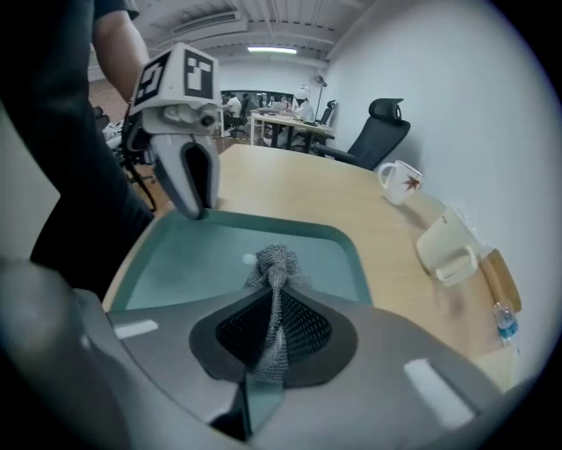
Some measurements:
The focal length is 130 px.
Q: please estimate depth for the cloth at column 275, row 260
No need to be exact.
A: 118 mm.
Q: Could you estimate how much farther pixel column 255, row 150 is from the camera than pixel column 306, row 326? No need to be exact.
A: 300 mm.
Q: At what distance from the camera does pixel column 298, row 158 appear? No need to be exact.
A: 360 mm.
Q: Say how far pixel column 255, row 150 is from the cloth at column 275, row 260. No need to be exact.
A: 362 mm.
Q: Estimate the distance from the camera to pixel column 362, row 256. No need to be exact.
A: 157 mm.
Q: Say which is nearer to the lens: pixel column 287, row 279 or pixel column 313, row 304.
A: Pixel column 313, row 304.
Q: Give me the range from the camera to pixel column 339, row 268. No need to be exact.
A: 140 mm.
